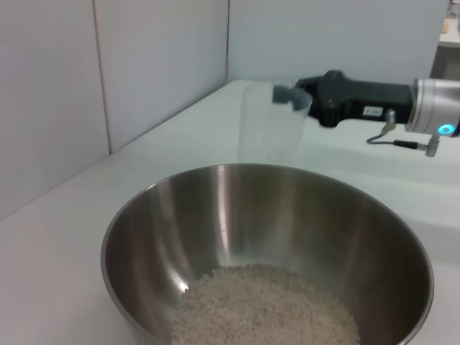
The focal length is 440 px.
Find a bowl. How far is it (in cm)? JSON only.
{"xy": [374, 238], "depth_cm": 34.4}
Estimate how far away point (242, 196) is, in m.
0.40
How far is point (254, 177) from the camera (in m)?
0.40
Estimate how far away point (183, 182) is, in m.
0.38
